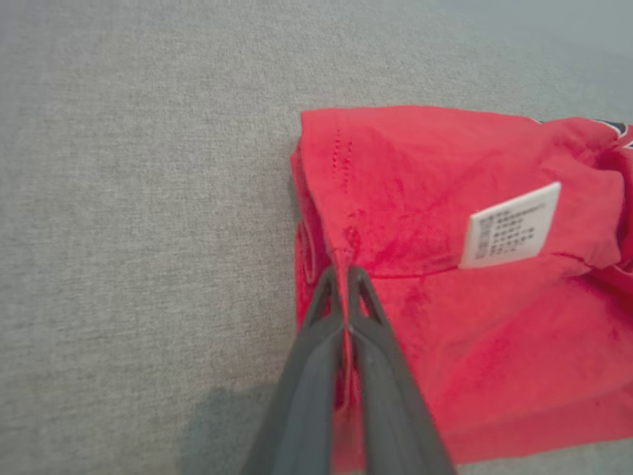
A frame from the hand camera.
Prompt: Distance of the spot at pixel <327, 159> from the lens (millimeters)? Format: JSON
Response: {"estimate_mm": 120}

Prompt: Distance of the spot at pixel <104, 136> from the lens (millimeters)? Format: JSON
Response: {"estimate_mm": 140}

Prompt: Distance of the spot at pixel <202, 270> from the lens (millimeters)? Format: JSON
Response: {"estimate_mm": 120}

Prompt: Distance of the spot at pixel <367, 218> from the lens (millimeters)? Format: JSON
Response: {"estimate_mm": 117}

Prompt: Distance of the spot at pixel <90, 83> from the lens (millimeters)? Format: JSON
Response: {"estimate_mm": 153}

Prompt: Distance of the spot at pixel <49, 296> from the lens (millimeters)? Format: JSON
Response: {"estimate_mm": 108}

